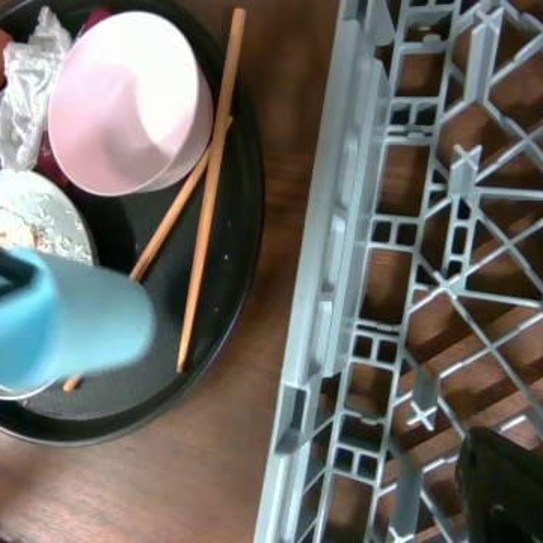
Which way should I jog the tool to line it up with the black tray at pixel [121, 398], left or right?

Left

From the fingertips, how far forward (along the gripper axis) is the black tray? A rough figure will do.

22 centimeters

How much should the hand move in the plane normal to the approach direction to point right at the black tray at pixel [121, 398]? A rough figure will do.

Left by 7 centimeters and down by 17 centimeters

